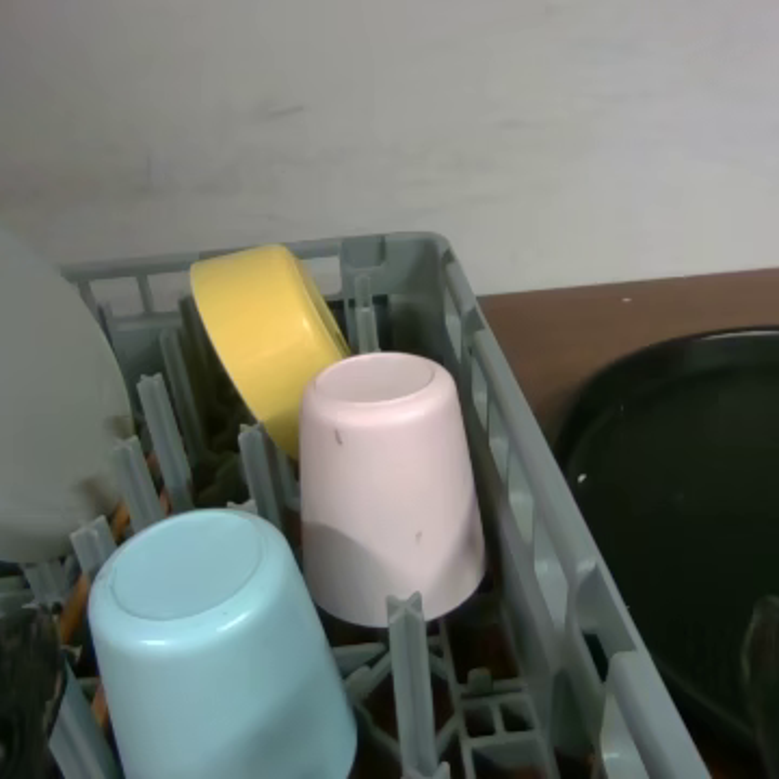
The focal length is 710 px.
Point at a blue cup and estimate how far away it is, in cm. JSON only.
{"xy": [213, 637], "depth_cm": 17.7}
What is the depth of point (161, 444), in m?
0.346
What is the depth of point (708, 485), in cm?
37.7
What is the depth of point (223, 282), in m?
0.330
